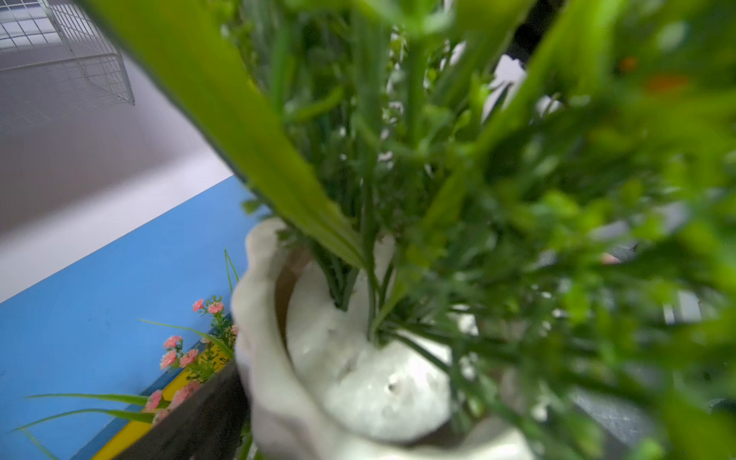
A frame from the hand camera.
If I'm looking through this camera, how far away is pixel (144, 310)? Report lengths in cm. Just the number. 22.8
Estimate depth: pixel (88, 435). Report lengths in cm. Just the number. 16.3
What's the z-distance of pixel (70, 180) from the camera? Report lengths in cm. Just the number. 37.4
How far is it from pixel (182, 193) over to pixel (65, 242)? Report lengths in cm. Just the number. 16.8
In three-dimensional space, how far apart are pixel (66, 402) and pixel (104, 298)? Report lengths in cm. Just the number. 8.9
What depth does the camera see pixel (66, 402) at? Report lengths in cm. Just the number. 17.8
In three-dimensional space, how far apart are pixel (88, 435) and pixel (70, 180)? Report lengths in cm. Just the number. 38.1
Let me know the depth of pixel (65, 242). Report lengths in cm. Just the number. 39.0
